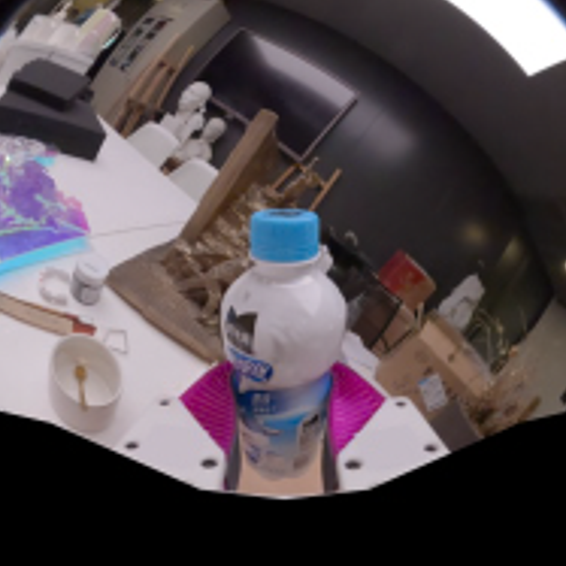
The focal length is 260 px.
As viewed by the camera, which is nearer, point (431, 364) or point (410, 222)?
point (431, 364)

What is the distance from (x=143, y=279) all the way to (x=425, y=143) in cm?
264.6

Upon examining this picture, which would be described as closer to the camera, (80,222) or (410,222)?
(80,222)

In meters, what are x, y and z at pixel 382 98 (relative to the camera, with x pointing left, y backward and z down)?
(-0.976, -1.959, -1.764)

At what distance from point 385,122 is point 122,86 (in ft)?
9.237

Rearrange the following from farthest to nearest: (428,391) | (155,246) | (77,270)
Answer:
1. (428,391)
2. (155,246)
3. (77,270)

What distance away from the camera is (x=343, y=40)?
1.799 metres

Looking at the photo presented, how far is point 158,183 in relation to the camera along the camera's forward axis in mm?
898

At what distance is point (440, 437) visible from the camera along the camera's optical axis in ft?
1.559

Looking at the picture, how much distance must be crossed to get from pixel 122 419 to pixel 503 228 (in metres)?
3.330

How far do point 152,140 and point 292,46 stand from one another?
1.827 meters

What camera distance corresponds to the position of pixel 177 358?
387mm

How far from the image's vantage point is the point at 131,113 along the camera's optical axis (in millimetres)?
1936

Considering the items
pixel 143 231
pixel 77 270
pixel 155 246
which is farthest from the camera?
pixel 143 231

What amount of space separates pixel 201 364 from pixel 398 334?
1998 millimetres

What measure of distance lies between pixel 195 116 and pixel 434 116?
2.339 meters

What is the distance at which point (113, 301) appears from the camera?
370 millimetres

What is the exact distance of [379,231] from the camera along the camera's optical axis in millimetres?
2326

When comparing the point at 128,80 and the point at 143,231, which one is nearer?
the point at 143,231

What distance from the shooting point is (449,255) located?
2289 mm

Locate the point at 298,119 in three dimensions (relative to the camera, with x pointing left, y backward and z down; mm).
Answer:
(-135, -2067, -1473)

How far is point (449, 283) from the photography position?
7.739ft

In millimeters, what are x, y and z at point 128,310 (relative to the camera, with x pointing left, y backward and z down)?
(254, -382, 50)
